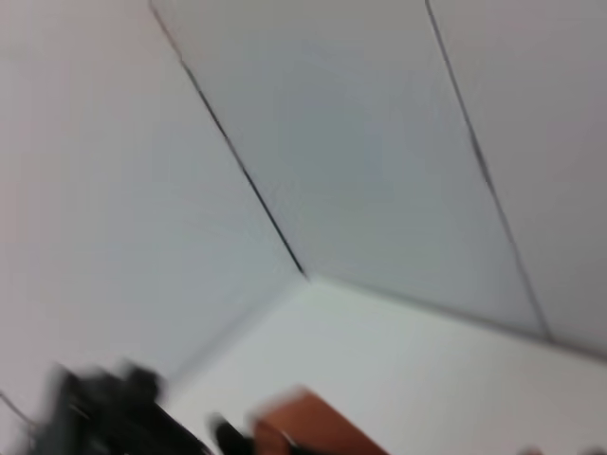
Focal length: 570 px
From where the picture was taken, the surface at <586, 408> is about 44.7 cm away.
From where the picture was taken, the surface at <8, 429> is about 68.3 cm away.
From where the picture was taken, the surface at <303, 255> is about 80.9 cm away.
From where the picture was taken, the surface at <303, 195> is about 70.0 cm away.
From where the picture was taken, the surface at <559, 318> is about 48.2 cm away.
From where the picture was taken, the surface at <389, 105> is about 48.0 cm away.
